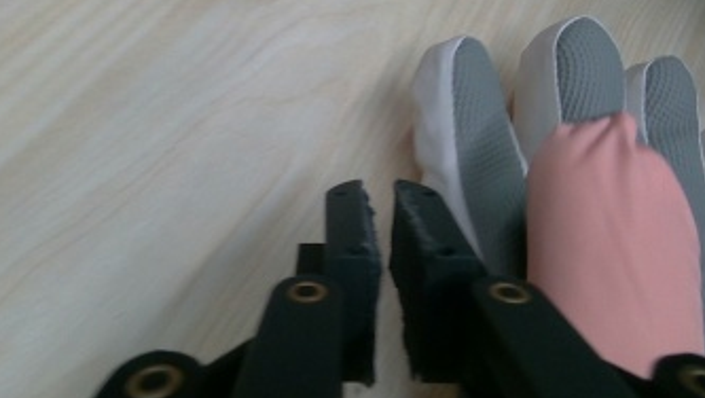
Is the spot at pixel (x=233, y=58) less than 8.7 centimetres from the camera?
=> no
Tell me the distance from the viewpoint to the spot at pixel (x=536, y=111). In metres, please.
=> about 0.135 metres
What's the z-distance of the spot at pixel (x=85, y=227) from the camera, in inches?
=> about 4.7 inches
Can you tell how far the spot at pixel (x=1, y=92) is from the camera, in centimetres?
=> about 12.6 centimetres
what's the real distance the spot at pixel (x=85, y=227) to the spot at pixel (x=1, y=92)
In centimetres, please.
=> about 4.8 centimetres
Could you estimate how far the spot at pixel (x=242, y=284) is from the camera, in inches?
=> about 4.9 inches
